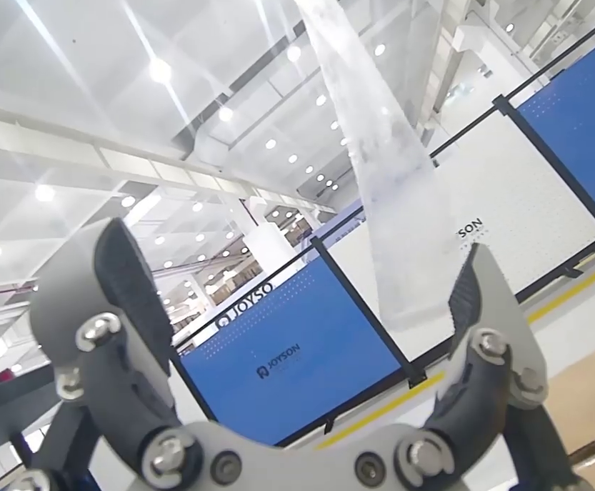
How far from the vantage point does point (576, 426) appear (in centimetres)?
17.3

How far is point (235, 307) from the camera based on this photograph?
2.520m

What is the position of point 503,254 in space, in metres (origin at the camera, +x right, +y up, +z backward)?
(1.268, -0.054, -2.086)

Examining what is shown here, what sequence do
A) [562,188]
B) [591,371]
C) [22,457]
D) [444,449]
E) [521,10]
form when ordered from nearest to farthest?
[444,449], [591,371], [22,457], [562,188], [521,10]

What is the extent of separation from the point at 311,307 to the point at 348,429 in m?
0.794

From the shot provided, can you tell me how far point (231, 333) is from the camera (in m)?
2.512

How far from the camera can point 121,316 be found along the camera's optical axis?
0.273 feet

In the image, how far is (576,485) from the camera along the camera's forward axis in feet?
0.208

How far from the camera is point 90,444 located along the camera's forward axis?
0.078 m

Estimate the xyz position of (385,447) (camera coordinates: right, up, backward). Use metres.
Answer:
(0.015, -0.036, -0.061)

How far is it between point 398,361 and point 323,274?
74.1cm

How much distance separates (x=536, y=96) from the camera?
1.923 metres

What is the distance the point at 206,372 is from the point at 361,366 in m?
1.130

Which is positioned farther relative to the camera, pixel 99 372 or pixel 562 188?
pixel 562 188

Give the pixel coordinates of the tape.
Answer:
(366,93)

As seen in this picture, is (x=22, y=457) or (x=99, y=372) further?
(x=22, y=457)

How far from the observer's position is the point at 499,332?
8.6 cm

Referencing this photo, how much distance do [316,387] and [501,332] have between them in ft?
8.072
